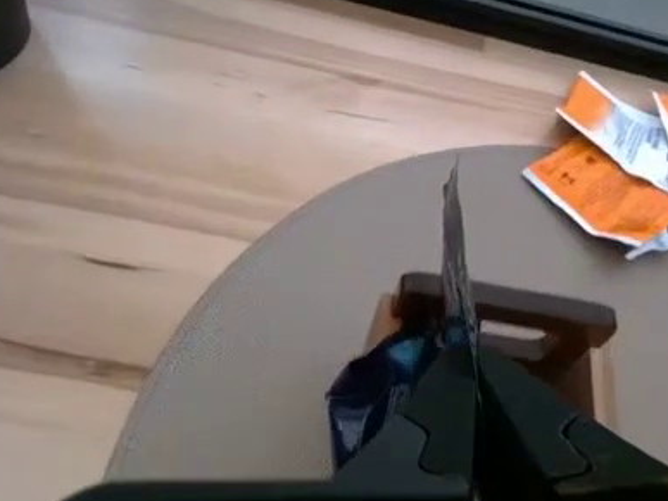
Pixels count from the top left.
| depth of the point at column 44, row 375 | 208 millimetres |
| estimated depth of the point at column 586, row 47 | 333 millimetres |
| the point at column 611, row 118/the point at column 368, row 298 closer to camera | The point at column 368, row 298 |
